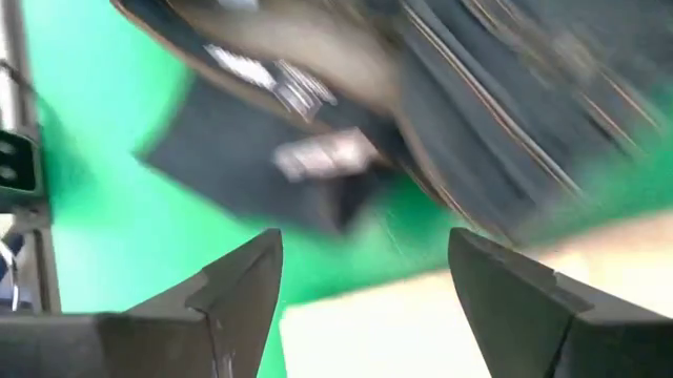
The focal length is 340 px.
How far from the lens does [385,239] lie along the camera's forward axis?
0.227 metres

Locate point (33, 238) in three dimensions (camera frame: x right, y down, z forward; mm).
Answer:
(-208, 35, 232)

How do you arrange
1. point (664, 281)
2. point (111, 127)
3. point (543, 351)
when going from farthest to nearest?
point (111, 127)
point (664, 281)
point (543, 351)

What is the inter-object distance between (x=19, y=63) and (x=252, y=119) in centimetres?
19.1

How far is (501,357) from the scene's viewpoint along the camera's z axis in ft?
0.273

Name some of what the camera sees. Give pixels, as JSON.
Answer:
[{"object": "dark cloth", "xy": [421, 117]}]

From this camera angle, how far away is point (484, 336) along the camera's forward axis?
0.295 ft

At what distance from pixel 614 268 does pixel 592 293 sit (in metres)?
0.158

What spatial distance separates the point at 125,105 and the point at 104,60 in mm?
44

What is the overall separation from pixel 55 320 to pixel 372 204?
0.665ft

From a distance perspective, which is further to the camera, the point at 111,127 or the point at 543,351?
the point at 111,127

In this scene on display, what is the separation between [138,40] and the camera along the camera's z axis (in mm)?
265

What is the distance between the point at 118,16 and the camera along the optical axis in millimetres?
271

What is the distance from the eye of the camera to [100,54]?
264 millimetres

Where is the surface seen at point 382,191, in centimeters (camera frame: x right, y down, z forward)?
(3.2, 0.2, 23.1)

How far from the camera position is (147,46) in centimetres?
26.4

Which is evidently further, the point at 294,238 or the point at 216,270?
the point at 294,238

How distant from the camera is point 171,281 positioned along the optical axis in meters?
0.226
